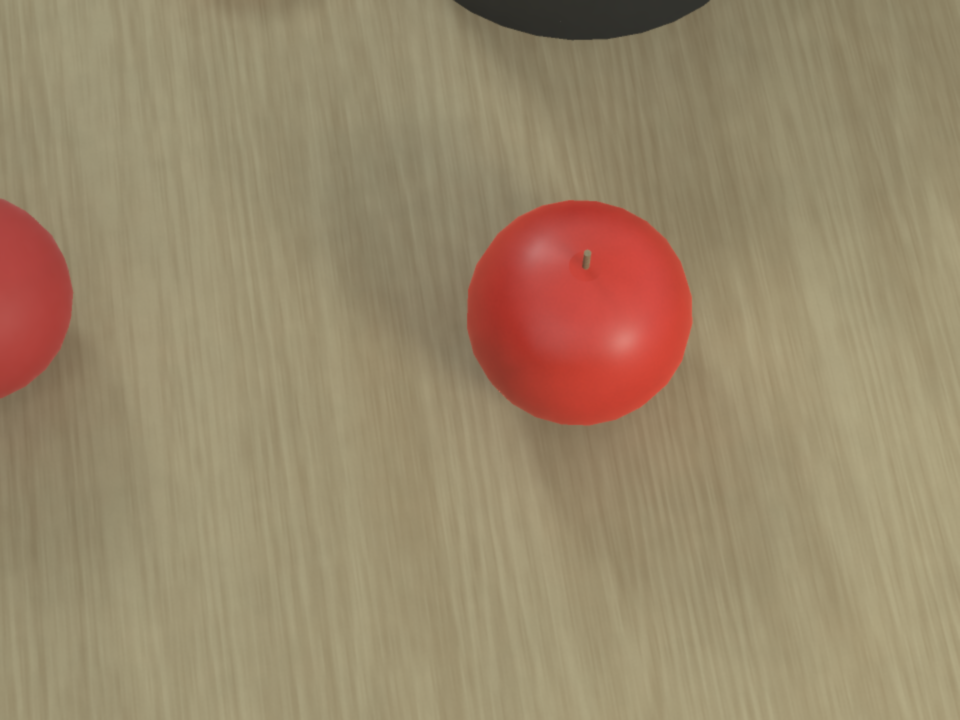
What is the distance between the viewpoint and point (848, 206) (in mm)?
814

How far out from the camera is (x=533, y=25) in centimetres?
83.6

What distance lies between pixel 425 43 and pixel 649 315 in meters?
0.183

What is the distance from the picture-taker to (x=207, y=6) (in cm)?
84.5

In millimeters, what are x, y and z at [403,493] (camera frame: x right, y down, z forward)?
(-28, 49, 763)

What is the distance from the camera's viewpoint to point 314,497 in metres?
0.761

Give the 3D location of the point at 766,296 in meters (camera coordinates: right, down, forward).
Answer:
(0.109, -0.024, 0.797)

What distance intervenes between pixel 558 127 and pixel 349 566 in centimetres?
19.8

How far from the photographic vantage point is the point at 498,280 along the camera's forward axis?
727mm

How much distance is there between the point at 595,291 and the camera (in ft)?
2.345

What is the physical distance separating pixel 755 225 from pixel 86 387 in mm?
262

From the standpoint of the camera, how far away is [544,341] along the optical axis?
71.6cm

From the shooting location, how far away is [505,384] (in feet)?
2.412

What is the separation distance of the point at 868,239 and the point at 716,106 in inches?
3.20

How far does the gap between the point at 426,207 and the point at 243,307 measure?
0.081 m

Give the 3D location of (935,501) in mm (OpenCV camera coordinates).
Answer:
(167, 52, 765)

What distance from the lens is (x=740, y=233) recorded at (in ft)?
2.651

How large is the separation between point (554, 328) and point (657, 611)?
0.367 feet
